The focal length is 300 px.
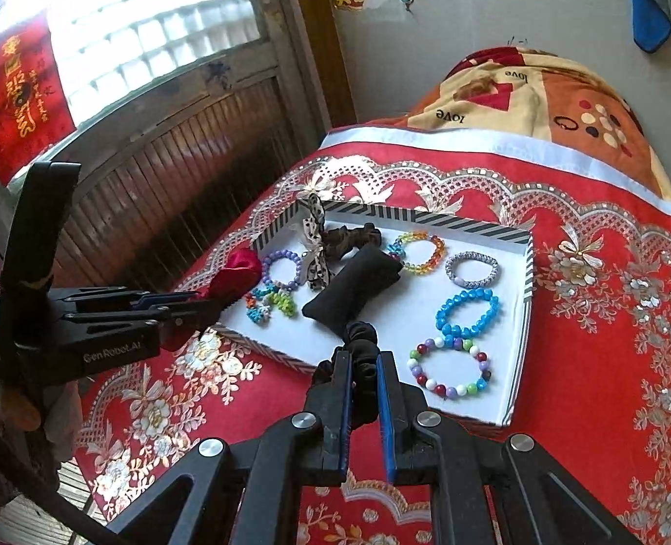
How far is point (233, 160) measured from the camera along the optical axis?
621 millimetres

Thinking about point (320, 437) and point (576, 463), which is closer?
point (320, 437)

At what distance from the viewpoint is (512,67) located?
1.546 feet

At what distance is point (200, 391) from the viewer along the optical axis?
29.0 centimetres

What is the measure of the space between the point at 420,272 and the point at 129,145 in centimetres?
51.7

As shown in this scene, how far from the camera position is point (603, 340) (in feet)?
0.691

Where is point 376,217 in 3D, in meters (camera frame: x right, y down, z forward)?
(0.054, -0.073, 0.394)

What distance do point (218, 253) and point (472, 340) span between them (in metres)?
0.390

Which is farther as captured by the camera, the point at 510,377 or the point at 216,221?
the point at 216,221

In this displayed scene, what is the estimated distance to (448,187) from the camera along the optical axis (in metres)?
0.402

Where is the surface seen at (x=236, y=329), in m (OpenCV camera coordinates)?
(-0.118, 0.066, 0.338)

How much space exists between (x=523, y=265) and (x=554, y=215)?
0.382ft

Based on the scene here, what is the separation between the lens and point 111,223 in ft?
1.384

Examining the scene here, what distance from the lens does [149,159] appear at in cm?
45.1

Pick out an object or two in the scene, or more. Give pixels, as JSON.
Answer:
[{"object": "black scrunchie", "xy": [363, 341]}]

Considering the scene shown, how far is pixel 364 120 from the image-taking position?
857 mm

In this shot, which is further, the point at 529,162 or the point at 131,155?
the point at 131,155

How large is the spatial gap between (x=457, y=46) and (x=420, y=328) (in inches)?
27.44
